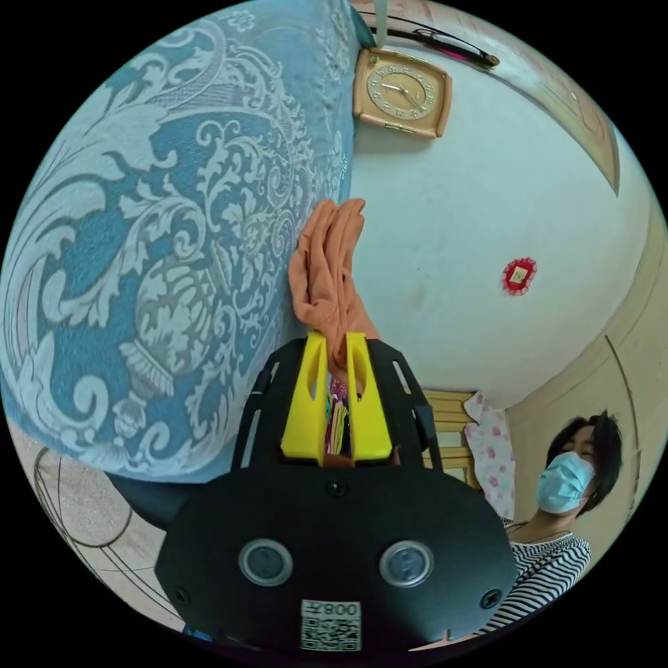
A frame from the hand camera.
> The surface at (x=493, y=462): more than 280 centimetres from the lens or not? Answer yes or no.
No
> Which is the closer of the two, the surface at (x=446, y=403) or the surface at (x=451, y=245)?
The surface at (x=451, y=245)
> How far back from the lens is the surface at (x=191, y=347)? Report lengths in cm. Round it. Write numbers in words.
Eleven centimetres
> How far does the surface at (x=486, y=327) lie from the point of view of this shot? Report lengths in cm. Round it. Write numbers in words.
One hundred twenty-seven centimetres
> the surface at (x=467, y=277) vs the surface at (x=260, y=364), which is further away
The surface at (x=467, y=277)
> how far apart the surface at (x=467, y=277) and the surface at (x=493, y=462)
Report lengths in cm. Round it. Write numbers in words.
One hundred ninety-three centimetres
